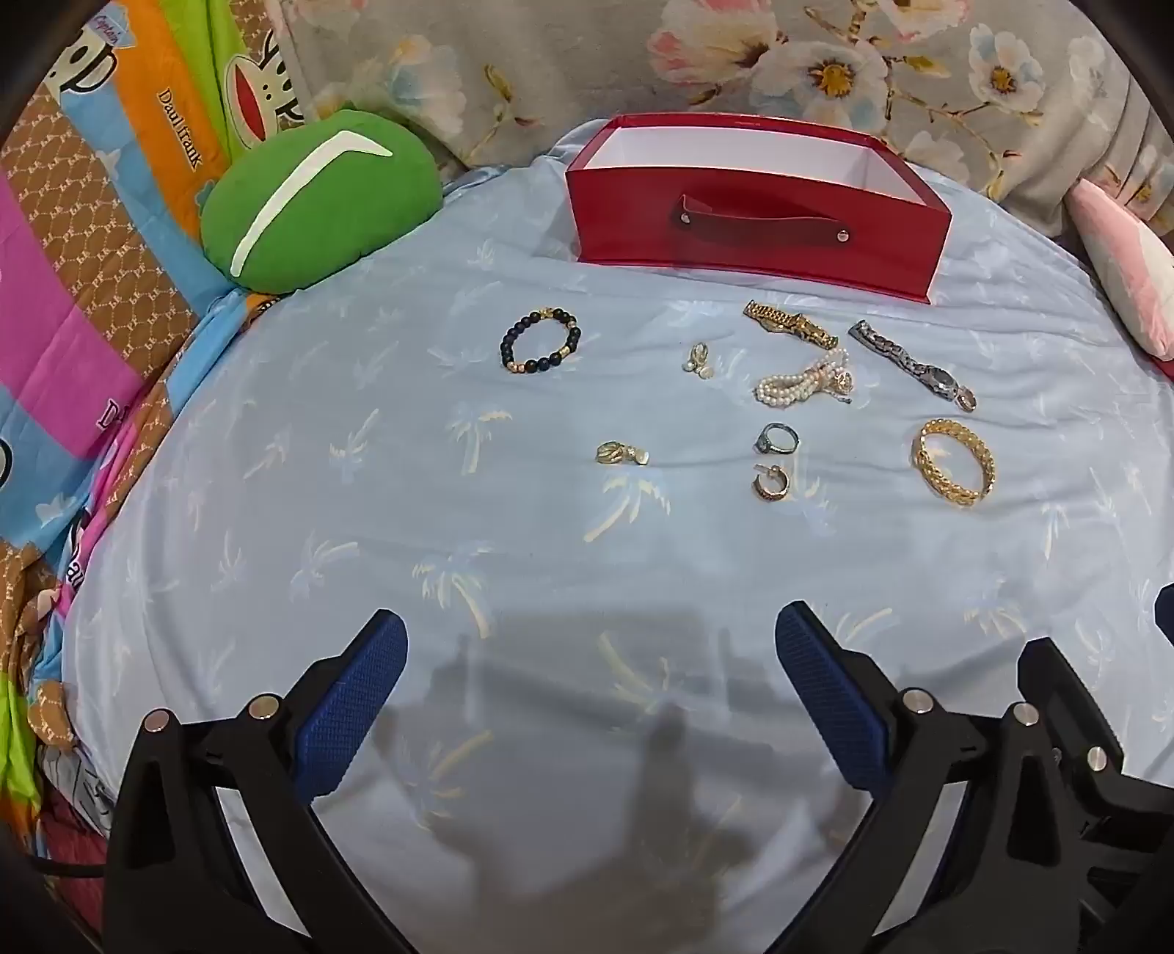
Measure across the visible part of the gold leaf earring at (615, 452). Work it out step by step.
True size ≈ 2.7 cm
Opposite edges: (597, 452), (648, 454)
Size in pixels = √((648 - 597)² + (454 - 452)²) = 51 px
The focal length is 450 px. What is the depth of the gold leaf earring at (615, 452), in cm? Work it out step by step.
Depth = focal length × true size / size in pixels = 450 × 2.7 / 51 = 23.8 cm
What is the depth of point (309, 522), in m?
0.234
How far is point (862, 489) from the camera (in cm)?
19.9
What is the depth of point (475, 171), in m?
0.584
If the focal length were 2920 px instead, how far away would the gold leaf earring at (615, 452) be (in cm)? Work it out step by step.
Depth = focal length × true size / size in pixels = 2920 × 2.7 / 51 = 154.6 cm
